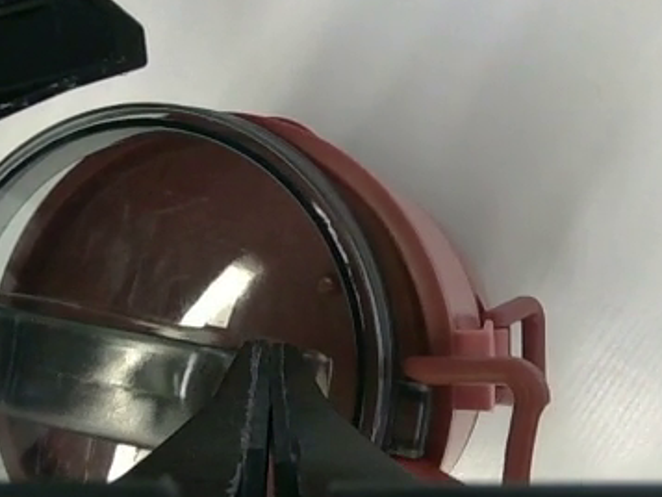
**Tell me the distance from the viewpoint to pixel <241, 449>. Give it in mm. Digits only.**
93

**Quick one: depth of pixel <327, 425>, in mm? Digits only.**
100

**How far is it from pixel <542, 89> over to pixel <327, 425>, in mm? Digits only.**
281

